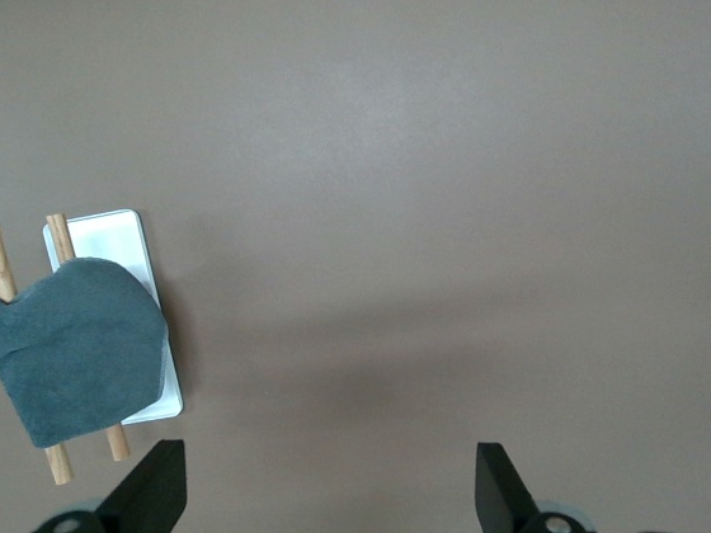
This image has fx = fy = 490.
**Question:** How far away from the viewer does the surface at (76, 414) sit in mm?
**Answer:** 441 millimetres

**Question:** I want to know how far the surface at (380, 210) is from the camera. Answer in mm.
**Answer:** 525 millimetres

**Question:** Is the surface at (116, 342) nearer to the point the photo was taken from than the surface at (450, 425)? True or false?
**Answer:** true

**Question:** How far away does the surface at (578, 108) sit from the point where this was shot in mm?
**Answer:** 499 millimetres

